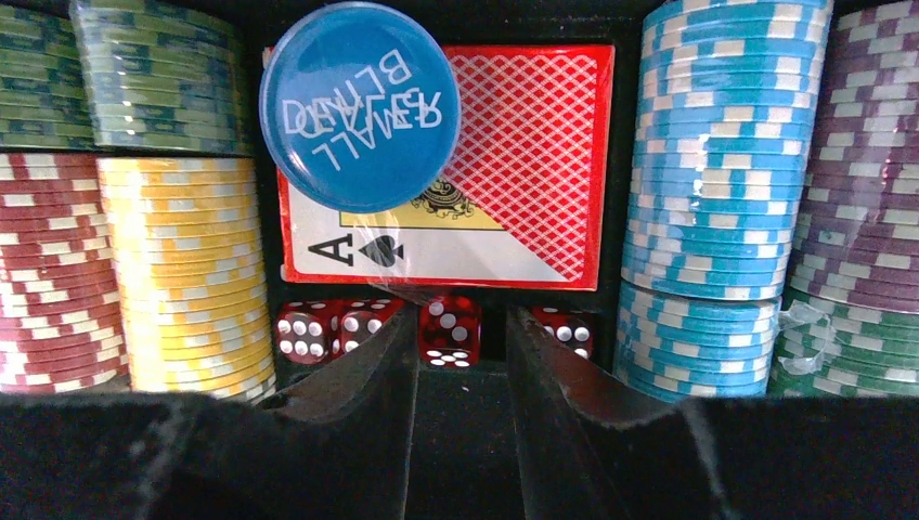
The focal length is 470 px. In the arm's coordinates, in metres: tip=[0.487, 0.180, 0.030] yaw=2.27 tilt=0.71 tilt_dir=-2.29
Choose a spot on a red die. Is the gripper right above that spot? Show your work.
Red die: at (451, 313)
Going straight down, the gripper lands at: (461, 315)
Offset right in the picture ≈ -0.002 m
Offset up in the picture ≈ 0.004 m
Picture right, in the arm's axes = (cos(yaw), sin(yaw)) = (cos(2.27), sin(2.27)) = (-0.644, 0.765)
Picture up, in the arm's axes = (-sin(yaw), cos(yaw)) = (-0.765, -0.644)
Move = offset right × picture right + offset up × picture up = -0.002 × (-0.644, 0.765) + 0.004 × (-0.765, -0.644) = (-0.002, -0.004) m
Goal = tip + move = (0.487, 0.180) + (-0.002, -0.004) = (0.485, 0.176) m
Distance to move = √((-0.002)² + (-0.004)²) = 0.004 m
Lined up (within 0.02 m)? 0.004 < 0.02, so yes
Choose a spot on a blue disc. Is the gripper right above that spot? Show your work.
Blue disc: at (359, 100)
Going straight down, the gripper lands at: (461, 315)
Offset right in the picture ≈ -0.022 m
Offset up in the picture ≈ 0.062 m
Picture right, in the arm's axes = (cos(yaw), sin(yaw)) = (cos(2.27), sin(2.27)) = (-0.644, 0.765)
Picture up, in the arm's axes = (-sin(yaw), cos(yaw)) = (-0.765, -0.644)
Move = offset right × picture right + offset up × picture up = -0.022 × (-0.644, 0.765) + 0.062 × (-0.765, -0.644) = (-0.033, -0.057) m
Goal = tip + move = (0.487, 0.180) + (-0.033, -0.057) = (0.454, 0.123) m
Distance to move = √((-0.033)² + (-0.057)²) = 0.066 m
Lined up (within 0.02 m)? 0.066 ≥ 0.02, so no
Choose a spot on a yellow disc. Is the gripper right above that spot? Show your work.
Yellow disc: at (109, 165)
Going straight down, the gripper lands at: (461, 315)
Offset right in the picture ≈ -0.084 m
Offset up in the picture ≈ 0.047 m
Picture right, in the arm's axes = (cos(yaw), sin(yaw)) = (cos(2.27), sin(2.27)) = (-0.644, 0.765)
Picture up, in the arm's axes = (-sin(yaw), cos(yaw)) = (-0.765, -0.644)
Move = offset right × picture right + offset up × picture up = -0.084 × (-0.644, 0.765) + 0.047 × (-0.765, -0.644) = (0.018, -0.095) m
Goal = tip + move = (0.487, 0.180) + (0.018, -0.095) = (0.505, 0.085) m
Distance to move = √(0.018² + (-0.095)²) = 0.097 m
Lined up (within 0.02 m)? 0.097 ≥ 0.02, so no
